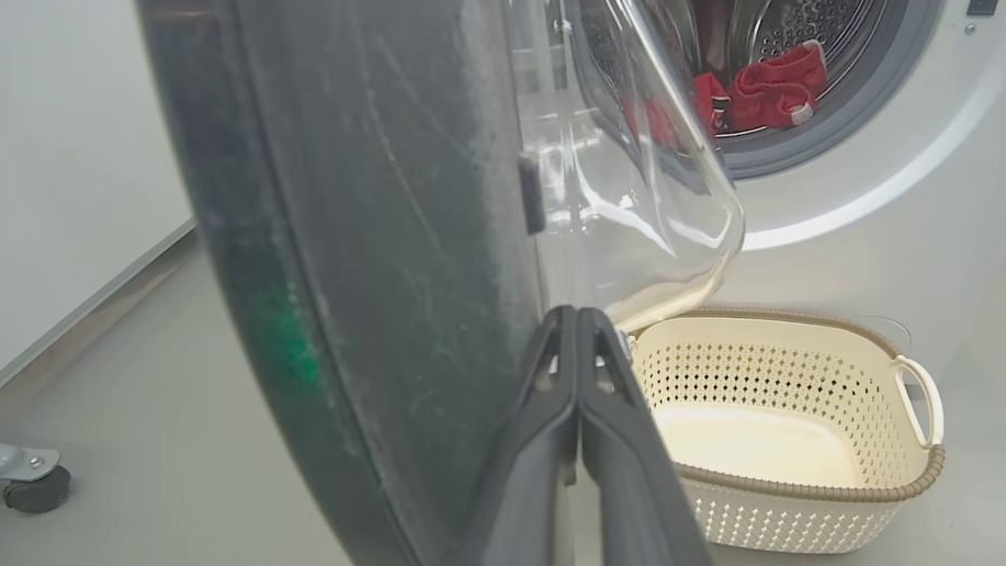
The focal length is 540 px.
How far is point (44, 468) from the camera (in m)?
0.566
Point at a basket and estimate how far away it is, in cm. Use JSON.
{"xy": [804, 453], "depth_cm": 56.1}
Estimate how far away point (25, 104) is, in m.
0.691
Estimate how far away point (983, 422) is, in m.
0.583
